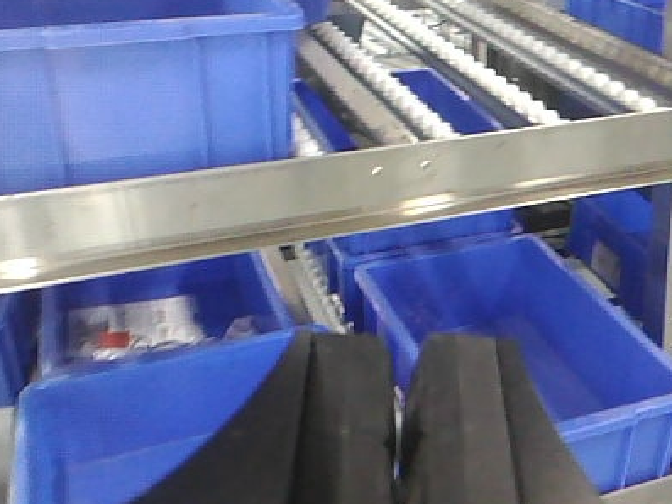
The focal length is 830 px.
The z-distance from the camera to point (x=5, y=235) is 79.9 cm.
The z-distance from the camera to point (x=271, y=129) is 85.6 cm.
The z-distance from the camera to point (x=655, y=420) is 111.9 cm.
The z-distance from the camera to point (x=171, y=249) is 85.2 cm.
The z-distance from the camera to point (x=129, y=320) is 147.4 cm.
